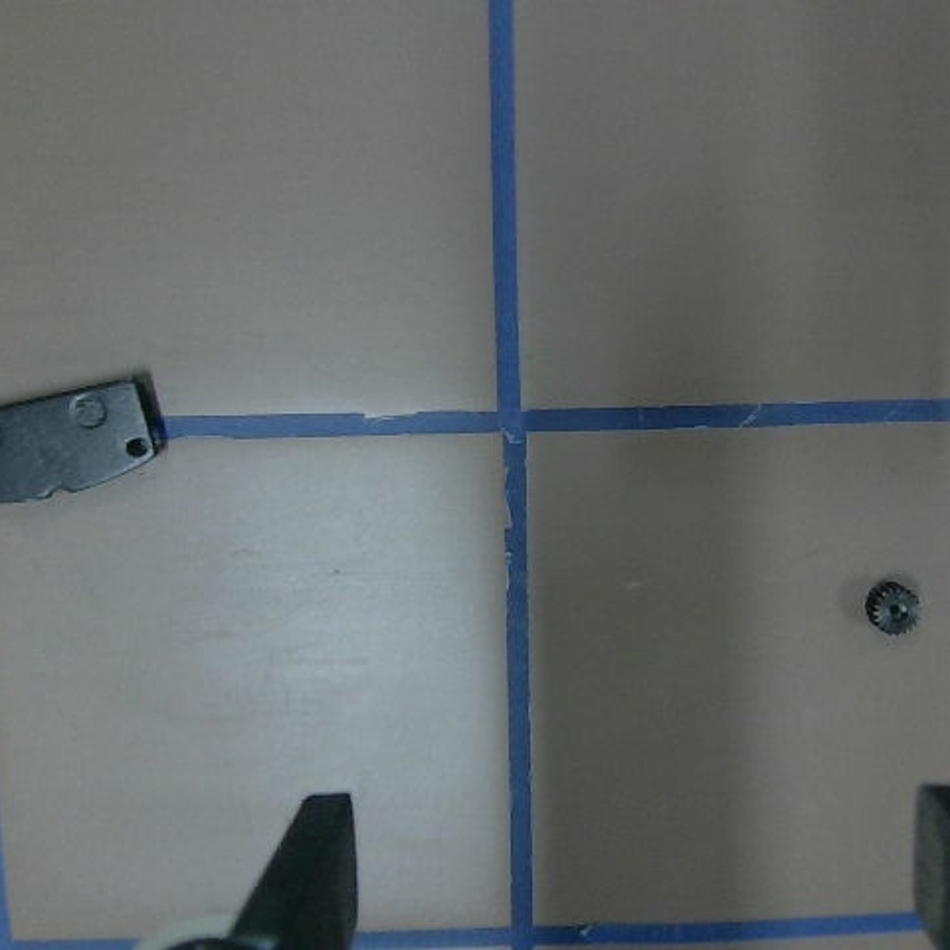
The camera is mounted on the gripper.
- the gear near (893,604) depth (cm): 40.6
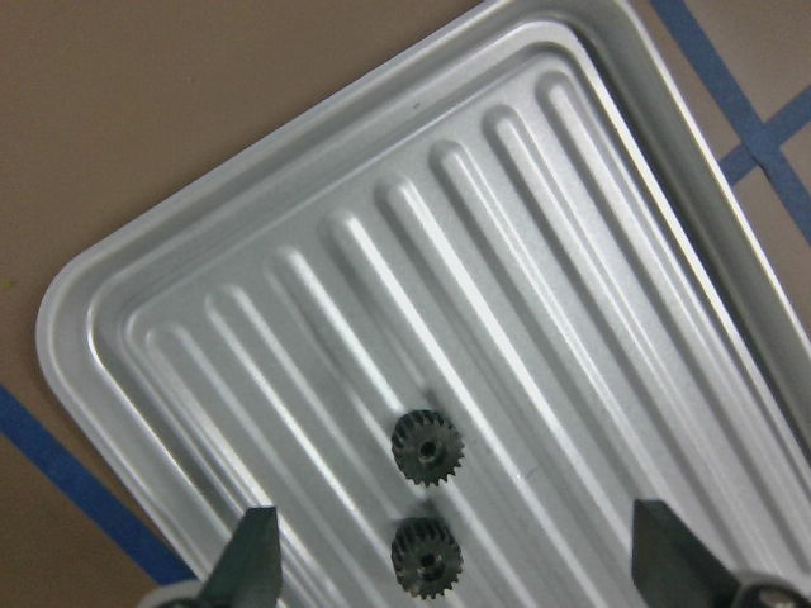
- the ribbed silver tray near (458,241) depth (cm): 18.4
